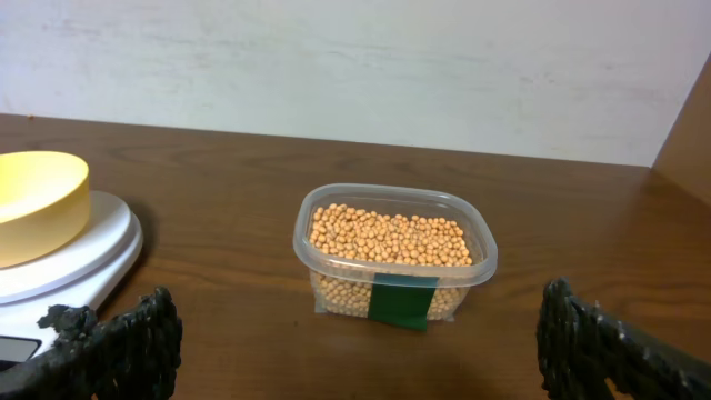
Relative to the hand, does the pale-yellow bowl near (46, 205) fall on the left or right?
left
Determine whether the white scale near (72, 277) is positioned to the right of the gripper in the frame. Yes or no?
no
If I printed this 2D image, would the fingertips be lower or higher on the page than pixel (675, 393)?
higher
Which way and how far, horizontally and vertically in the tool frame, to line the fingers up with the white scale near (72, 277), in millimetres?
left 209mm, down 93mm
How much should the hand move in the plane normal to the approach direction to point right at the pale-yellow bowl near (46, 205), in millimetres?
left 215mm, down 37mm
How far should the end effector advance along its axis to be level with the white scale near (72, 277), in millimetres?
144mm
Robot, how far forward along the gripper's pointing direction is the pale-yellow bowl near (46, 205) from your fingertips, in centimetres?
15cm
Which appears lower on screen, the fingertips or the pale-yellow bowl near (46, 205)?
the fingertips
